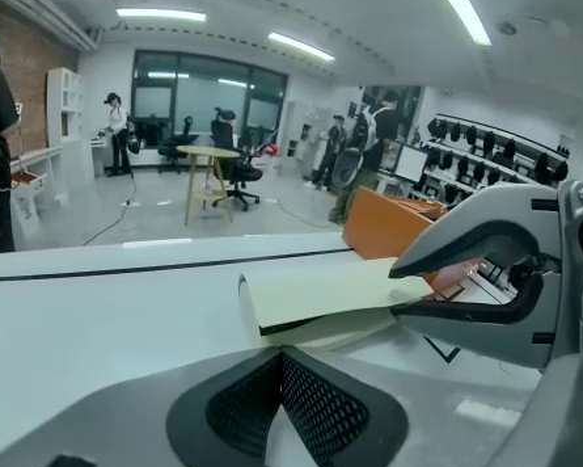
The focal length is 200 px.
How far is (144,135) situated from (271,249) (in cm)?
490.6

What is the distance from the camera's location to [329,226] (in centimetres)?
254.9

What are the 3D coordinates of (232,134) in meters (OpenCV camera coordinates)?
(-0.743, -1.282, 2.347)

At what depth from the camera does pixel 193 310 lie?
0.13 meters

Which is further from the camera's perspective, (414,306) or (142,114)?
(142,114)

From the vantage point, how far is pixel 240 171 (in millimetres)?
2250

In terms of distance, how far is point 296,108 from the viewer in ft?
13.62

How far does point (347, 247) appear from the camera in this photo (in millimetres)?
277

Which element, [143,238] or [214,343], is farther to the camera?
[143,238]

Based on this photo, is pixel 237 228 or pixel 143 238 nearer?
pixel 143 238

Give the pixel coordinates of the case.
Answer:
(322, 293)

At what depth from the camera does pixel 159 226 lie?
5.620ft

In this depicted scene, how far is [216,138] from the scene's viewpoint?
2125mm

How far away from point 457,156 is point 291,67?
13.263 feet

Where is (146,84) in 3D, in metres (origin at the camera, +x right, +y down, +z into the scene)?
(-2.941, -3.149, 2.973)

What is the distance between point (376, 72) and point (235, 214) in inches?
162.85

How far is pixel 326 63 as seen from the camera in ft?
12.18

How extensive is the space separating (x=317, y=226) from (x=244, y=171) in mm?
1118
